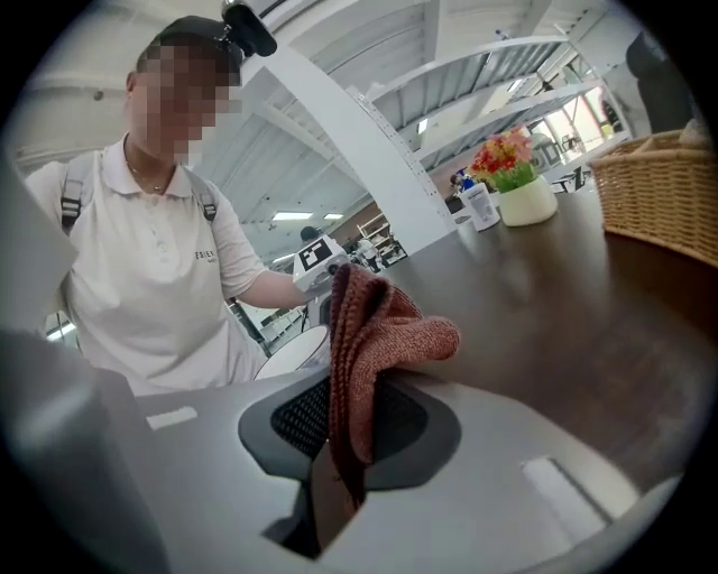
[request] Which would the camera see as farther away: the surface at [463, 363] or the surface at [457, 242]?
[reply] surface at [457, 242]
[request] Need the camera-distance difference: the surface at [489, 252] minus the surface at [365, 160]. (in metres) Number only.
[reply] -0.446
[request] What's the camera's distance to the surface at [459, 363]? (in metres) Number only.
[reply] 0.141
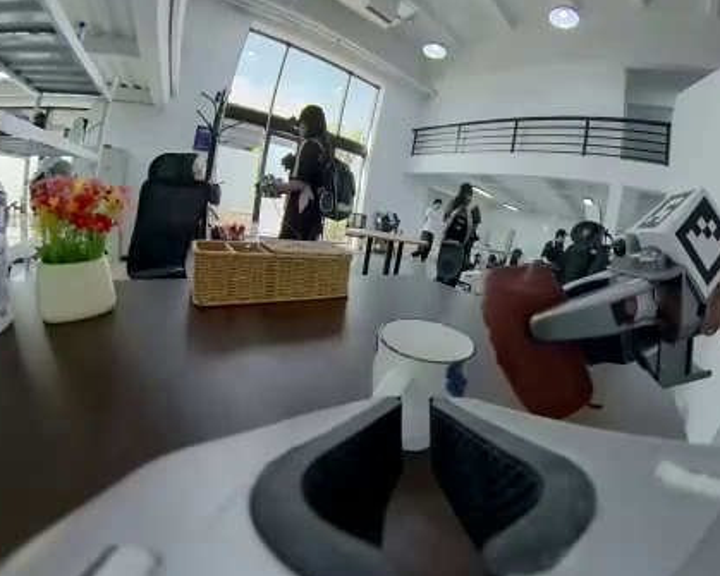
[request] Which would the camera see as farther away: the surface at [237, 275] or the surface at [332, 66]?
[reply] surface at [332, 66]
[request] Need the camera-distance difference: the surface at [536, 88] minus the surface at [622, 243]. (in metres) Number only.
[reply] 3.503
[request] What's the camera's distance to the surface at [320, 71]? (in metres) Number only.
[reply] 5.402
